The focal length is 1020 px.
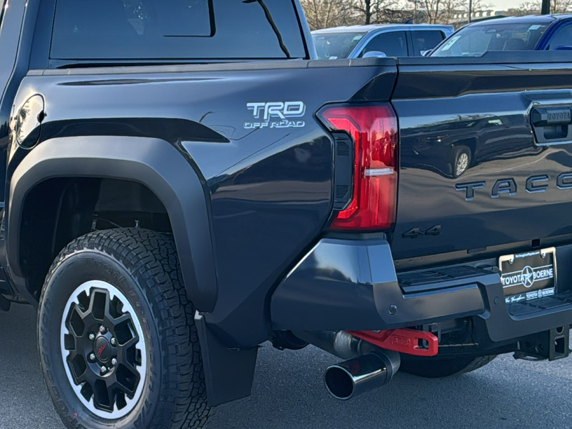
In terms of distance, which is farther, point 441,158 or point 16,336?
point 16,336

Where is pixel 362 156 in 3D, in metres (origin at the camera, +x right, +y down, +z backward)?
(0.23, -0.17, -3.09)

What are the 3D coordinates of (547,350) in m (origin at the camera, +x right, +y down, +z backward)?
(0.91, 0.47, -3.68)

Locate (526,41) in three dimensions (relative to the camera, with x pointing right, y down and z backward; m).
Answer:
(2.88, -2.08, -12.54)

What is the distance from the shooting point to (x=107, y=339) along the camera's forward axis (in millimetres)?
3757

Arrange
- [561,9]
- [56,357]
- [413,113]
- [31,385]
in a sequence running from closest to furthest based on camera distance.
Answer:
[413,113] → [56,357] → [31,385] → [561,9]

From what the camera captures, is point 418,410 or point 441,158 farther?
point 418,410

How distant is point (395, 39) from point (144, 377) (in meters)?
13.1

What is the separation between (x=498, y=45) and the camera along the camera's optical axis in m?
12.7

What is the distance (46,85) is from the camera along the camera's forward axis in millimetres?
3890

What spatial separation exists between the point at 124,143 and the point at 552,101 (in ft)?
4.88

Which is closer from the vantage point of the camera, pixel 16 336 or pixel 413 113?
pixel 413 113

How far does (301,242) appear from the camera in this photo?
3.21 meters

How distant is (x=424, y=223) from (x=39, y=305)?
1653 millimetres

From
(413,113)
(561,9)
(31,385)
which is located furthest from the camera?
(561,9)

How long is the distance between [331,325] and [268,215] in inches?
15.7

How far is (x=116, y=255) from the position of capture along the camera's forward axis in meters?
3.65

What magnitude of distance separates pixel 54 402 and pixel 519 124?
2024mm

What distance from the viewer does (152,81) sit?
3586mm

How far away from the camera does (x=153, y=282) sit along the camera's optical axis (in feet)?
11.7

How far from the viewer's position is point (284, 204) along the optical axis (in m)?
3.22

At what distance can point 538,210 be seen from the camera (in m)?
3.61

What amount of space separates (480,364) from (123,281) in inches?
77.6
